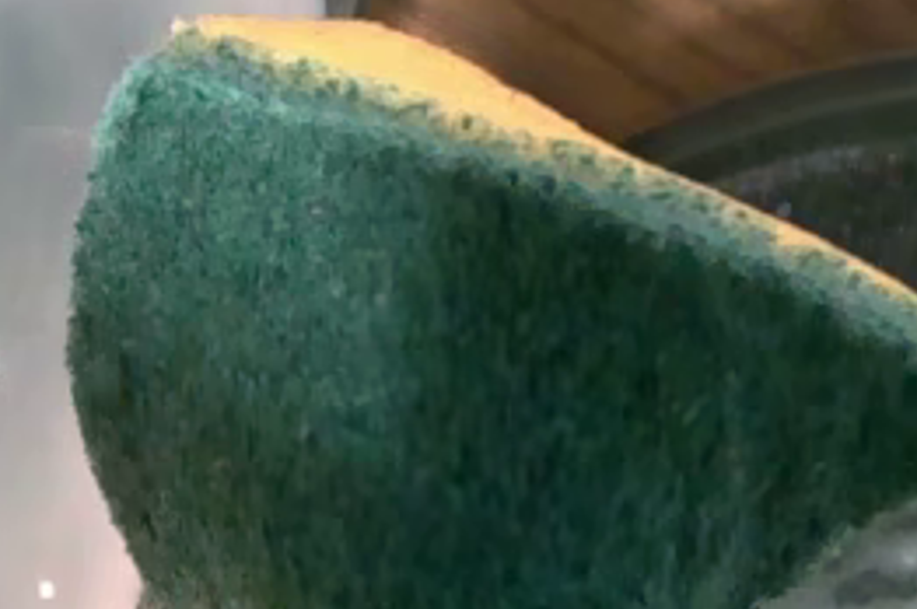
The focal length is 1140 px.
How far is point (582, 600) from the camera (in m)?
0.07
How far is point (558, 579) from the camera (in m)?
0.07
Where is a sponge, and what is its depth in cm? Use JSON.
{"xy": [505, 400], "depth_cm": 6.9}
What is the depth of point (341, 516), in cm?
7.3
